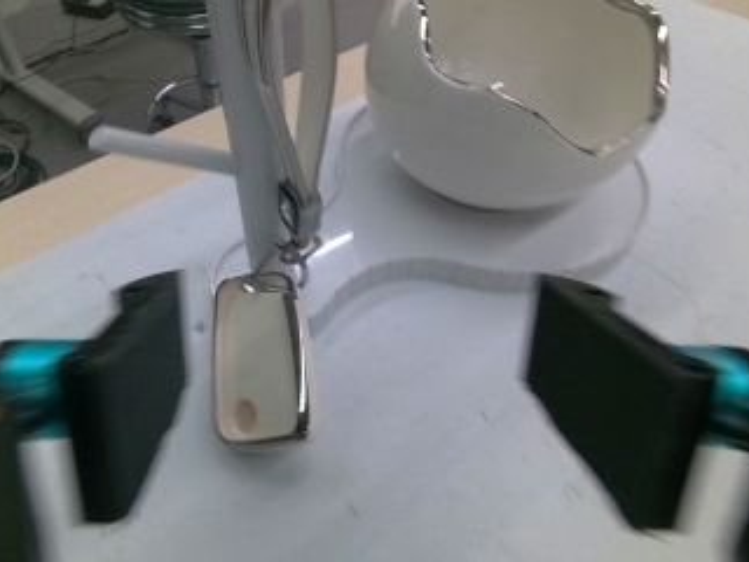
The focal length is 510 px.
Query: To drag the white key fob toward the middle of the image, which side of it do you hold, right or left?
Result: right
Query: If the image were rotated by two quarter turns, would the white egg-shaped bowl at (513, 106) sit on the left or right?
Result: left
